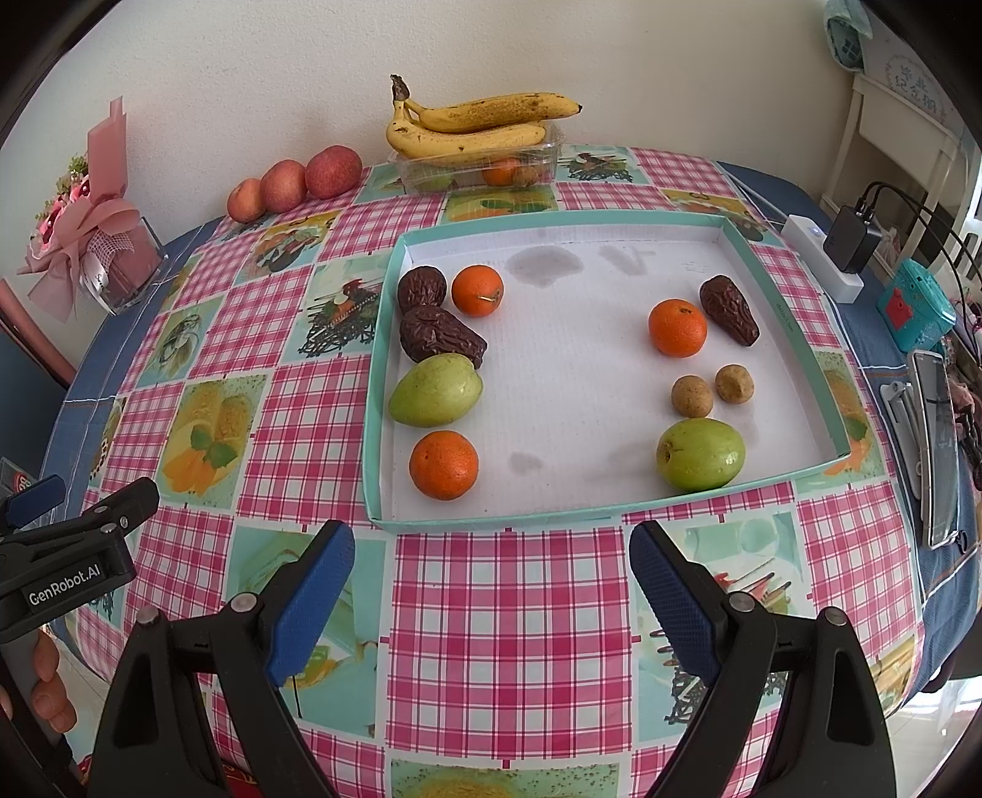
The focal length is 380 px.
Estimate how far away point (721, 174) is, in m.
0.36
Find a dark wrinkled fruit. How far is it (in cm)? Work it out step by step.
Pixel: (431, 331)
Edges: (400, 331), (484, 340)
Span in pixels = √((484 - 400)² + (340 - 331)²) = 84 px
Physical span ≈ 5.2 cm
Depth = focal length × physical span / span in pixels = 380 × 5.2 / 84 = 23.5 cm
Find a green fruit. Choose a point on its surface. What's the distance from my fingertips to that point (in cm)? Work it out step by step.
Where the fingertips would meet: pixel (492, 525), depth ≈ 12.9 cm
Green fruit: pixel (437, 391), depth ≈ 19.3 cm
Forward = object depth - fingertip depth = 19.3 - 12.9 = 6.4 cm
Right of the fingertips ≈ -2.8 cm
Down from the fingertips ≈ -5.2 cm
Straight-line distance = √(forward² + right² + down²) = √(6.4² + (-2.8)² + (-5.2)²) = 8.7 cm
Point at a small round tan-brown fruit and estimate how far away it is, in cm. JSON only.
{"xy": [690, 391], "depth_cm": 19.1}
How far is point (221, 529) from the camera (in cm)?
20.3
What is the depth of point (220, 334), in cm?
30.1
